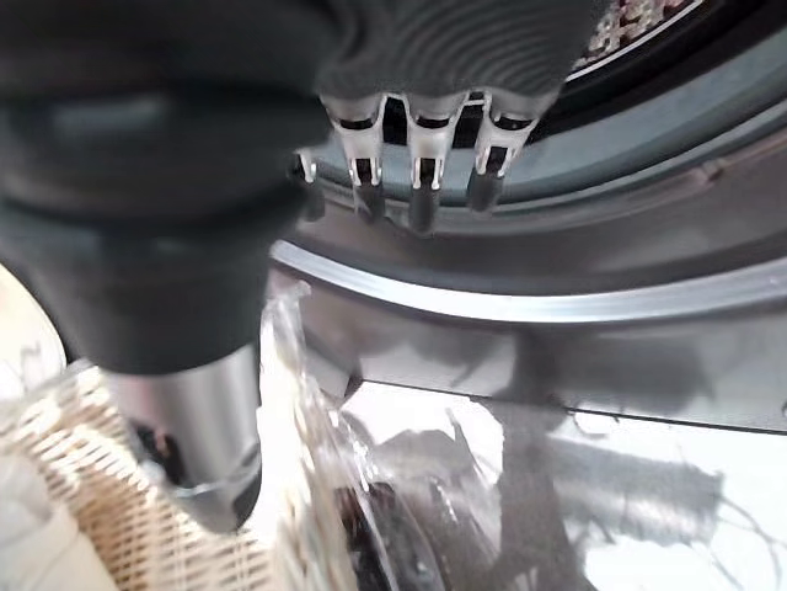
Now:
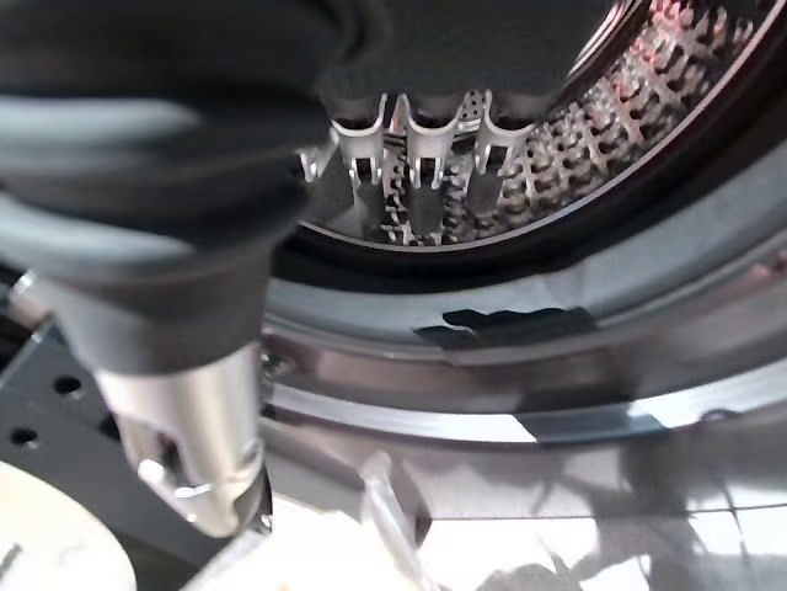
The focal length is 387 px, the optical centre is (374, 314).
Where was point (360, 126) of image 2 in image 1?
on the gripper
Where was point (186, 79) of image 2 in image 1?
on the gripper
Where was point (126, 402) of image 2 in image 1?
on the gripper
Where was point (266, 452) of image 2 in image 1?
hidden
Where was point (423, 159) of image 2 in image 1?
on the gripper
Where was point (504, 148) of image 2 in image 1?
on the gripper
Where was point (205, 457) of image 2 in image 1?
on the gripper
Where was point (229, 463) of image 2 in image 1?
on the gripper
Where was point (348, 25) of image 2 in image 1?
on the gripper
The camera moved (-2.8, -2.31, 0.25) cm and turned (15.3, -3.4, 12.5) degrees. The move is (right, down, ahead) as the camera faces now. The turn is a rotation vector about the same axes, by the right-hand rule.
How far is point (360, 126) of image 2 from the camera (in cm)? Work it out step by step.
Match in image 1: it moves with the camera, so can't triangulate
Estimated depth ≈ 13.0 cm
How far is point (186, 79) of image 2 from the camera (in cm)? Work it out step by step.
Match in image 1: it moves with the camera, so can't triangulate
Estimated depth ≈ 4.4 cm
